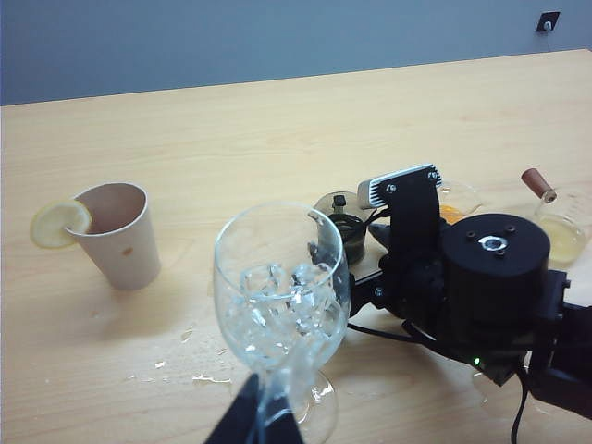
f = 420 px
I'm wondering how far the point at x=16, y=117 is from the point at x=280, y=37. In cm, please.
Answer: 102.0 cm
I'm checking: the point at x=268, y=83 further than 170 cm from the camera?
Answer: no
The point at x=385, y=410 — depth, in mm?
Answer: 349 mm
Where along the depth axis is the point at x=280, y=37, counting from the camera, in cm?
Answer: 149.9 cm
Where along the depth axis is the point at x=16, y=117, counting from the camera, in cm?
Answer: 69.1 cm
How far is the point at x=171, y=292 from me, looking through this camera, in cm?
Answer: 43.7 cm
